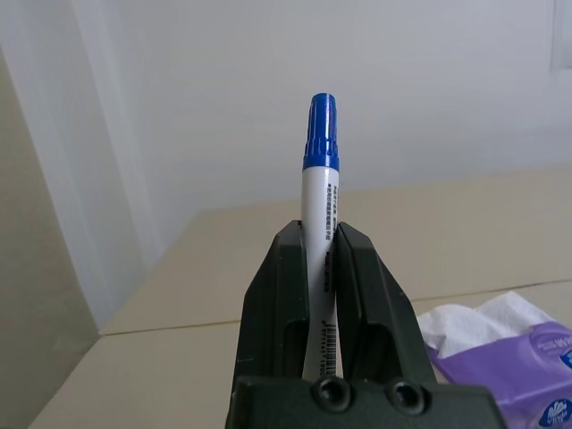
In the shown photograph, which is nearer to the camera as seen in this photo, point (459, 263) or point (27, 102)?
point (459, 263)

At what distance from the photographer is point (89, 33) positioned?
0.828m

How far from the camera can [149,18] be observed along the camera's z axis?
817 millimetres

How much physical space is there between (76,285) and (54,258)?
3.91 inches

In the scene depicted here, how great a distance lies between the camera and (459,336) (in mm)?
250

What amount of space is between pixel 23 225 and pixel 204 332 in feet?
2.180

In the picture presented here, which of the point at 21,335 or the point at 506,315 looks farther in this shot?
the point at 21,335

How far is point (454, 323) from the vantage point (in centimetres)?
25.8

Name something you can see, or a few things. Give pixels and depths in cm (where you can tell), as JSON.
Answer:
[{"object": "purple tissue pack", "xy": [519, 357], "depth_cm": 22.6}, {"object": "marker", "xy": [322, 210]}, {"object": "pale beige tabletop", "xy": [465, 241], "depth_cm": 52.8}]

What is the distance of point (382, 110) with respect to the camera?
873 mm

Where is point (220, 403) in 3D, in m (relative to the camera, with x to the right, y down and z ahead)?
(-0.057, 0.163, 0.305)

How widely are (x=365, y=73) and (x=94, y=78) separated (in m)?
0.668

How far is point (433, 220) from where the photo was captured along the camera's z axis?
2.063 ft

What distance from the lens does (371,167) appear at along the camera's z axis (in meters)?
0.914

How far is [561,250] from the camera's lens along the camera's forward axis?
1.534 feet

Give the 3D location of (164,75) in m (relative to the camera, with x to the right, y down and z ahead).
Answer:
(-0.296, -0.347, 0.851)

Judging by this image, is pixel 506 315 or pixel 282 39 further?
pixel 282 39

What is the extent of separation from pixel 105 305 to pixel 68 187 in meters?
0.350
